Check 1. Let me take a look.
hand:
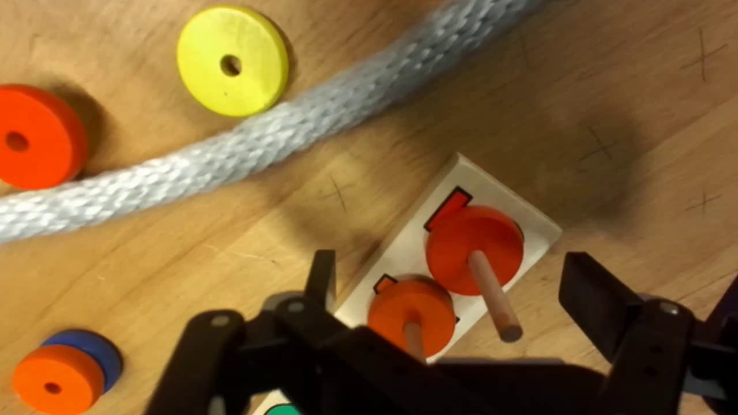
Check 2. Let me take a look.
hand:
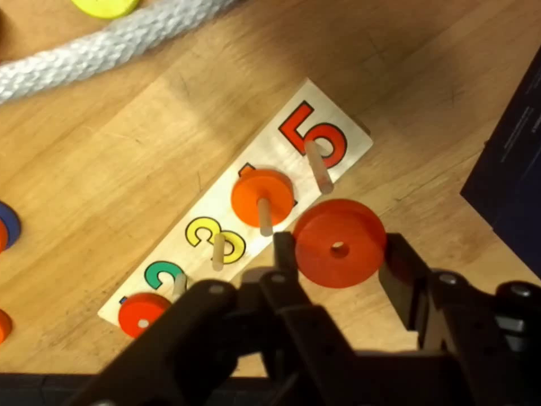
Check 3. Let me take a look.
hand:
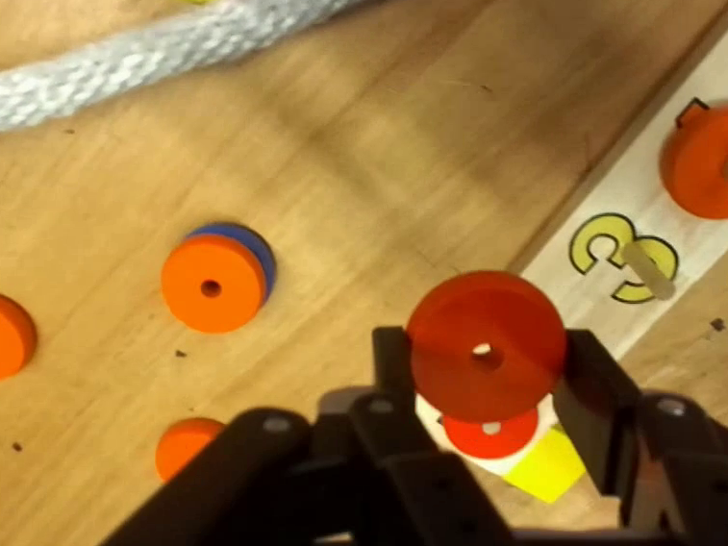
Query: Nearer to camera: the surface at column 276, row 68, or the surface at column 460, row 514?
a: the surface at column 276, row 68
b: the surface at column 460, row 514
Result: b
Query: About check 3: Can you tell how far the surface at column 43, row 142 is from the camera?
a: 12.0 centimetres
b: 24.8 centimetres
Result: b
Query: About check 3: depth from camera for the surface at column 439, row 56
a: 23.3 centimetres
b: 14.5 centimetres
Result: a
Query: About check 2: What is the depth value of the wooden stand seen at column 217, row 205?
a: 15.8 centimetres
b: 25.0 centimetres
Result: b
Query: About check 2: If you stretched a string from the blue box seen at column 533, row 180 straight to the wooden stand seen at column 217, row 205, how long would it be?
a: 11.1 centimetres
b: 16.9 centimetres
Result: b
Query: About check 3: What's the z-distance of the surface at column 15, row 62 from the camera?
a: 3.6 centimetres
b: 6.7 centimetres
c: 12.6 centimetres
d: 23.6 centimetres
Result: d
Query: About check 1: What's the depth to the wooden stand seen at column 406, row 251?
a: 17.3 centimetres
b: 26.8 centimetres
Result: a
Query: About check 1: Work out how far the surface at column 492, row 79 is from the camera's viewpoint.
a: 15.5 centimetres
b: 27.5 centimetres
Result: a
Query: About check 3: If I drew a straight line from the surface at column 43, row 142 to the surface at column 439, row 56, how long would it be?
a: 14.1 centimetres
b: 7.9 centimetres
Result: a
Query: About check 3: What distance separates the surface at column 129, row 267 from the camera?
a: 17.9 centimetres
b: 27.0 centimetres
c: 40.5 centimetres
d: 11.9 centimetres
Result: b
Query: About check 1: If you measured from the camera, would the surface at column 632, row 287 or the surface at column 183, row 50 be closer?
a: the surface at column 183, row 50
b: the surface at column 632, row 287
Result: a
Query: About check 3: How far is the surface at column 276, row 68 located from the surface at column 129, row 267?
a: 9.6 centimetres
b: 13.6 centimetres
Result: a
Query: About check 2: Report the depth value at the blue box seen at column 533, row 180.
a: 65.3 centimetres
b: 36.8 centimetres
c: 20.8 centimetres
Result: c
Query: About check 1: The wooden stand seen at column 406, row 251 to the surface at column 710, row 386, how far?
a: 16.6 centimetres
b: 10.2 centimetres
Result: b
